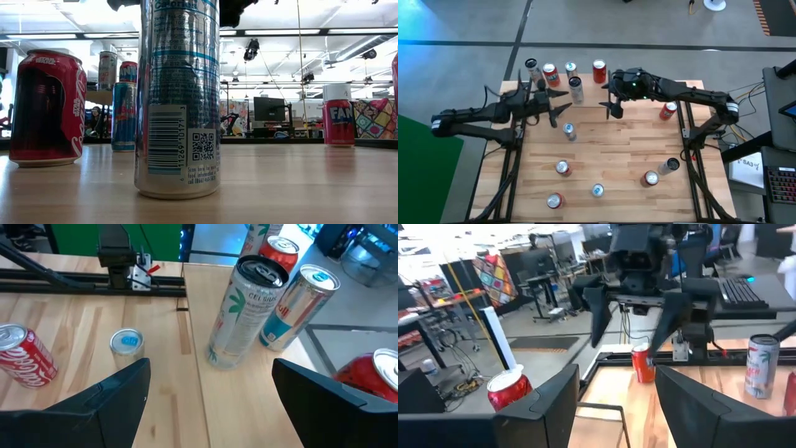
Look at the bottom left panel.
**Question:** how far sideways is the silver-blue can seen at (298, 305) from the tool tip
Give it in cm.
**Answer:** 12.2 cm to the right

**Question:** Give the along-axis distance from the fingertip plane to the silver-blue can seen at (298, 305). Give it in cm.
**Answer:** 16.8 cm

**Question:** How far does the hand need to go straight ahead to be even with the Coca-Cola can seen at (25, 358)? Give it in cm.
**Answer:** 18.4 cm

**Question:** How far to the left or right of where the gripper is pointing is the Coca-Cola can seen at (25, 358)? Give it in cm.
**Answer:** 28.2 cm to the left

